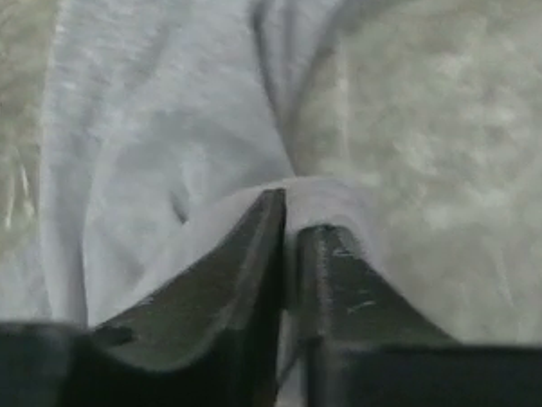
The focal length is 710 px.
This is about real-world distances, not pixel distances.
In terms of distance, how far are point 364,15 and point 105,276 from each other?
0.189 meters

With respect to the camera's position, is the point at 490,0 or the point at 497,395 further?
the point at 490,0

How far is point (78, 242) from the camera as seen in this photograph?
330mm

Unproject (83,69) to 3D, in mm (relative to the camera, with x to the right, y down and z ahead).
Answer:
(-88, -64, 335)

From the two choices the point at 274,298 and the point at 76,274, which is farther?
the point at 76,274

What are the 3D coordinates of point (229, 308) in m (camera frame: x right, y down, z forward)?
(-0.005, 0.012, 0.087)

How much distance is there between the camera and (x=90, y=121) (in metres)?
0.337

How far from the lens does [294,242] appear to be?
0.384 feet

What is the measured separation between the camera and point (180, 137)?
12.16 inches

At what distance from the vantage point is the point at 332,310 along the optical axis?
0.282ft

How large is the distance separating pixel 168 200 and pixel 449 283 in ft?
0.468

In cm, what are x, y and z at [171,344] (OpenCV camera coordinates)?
(-1.0, 1.4, 7.5)

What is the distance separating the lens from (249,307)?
89 mm

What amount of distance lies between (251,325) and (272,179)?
0.236 meters

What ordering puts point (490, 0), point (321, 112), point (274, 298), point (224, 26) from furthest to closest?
point (490, 0) > point (321, 112) > point (224, 26) > point (274, 298)

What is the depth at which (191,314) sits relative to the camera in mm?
86

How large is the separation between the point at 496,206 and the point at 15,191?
23.5 centimetres

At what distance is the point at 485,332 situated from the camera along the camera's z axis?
0.347 meters

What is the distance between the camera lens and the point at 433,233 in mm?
353

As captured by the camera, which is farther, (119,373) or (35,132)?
(35,132)

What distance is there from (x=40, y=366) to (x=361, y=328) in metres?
0.050

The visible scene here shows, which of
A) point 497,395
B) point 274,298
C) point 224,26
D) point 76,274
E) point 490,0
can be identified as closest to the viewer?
point 497,395

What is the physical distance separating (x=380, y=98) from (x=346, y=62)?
26mm
